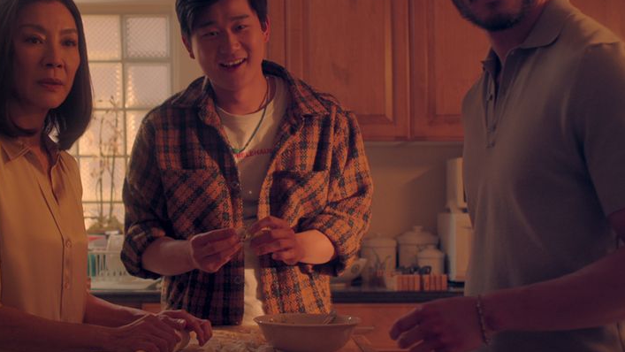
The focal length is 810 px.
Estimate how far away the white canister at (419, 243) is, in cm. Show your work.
Edges: (414, 225), (414, 266)
True span ≈ 17.6 cm
Span in the image = 266 − 225 = 41 px
Distance = focal length × true span ÷ span in the image = 810 × 17.6 ÷ 41 = 347.7 cm
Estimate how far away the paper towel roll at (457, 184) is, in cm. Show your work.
Edges: (453, 158), (457, 211)
True span ≈ 22.6 cm
Span in the image = √((457 − 453)² + (211 − 158)²) = 53 px
Distance = focal length × true span ÷ span in the image = 810 × 22.6 ÷ 53 = 345.4 cm
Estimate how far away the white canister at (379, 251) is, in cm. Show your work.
Edges: (379, 234), (379, 271)
True span ≈ 15.7 cm
Span in the image = 271 − 234 = 37 px
Distance = focal length × true span ÷ span in the image = 810 × 15.7 ÷ 37 = 343.7 cm
